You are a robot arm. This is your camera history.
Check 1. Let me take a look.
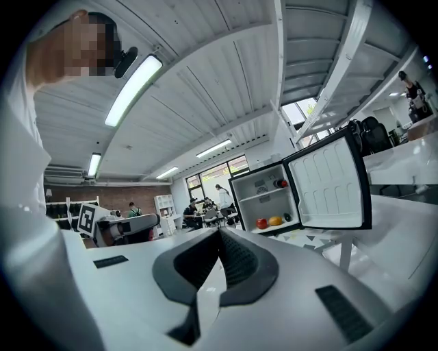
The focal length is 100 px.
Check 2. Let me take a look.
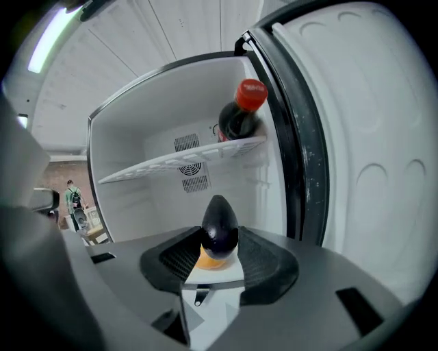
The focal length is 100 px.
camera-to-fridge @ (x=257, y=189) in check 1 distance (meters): 0.9
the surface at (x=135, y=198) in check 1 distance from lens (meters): 3.6
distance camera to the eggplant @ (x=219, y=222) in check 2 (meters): 0.1
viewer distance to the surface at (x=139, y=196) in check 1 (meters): 3.8
